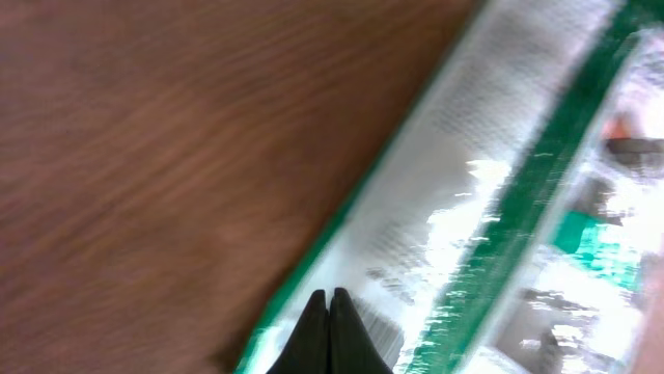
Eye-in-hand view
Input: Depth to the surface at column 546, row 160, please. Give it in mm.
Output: 148mm
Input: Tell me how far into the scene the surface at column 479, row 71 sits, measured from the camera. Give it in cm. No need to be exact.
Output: 15cm
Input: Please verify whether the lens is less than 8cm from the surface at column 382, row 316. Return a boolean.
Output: False
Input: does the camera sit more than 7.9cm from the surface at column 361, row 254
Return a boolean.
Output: True
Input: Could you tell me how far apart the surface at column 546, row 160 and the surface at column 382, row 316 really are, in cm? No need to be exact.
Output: 10cm
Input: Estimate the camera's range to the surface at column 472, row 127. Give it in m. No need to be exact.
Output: 0.15m
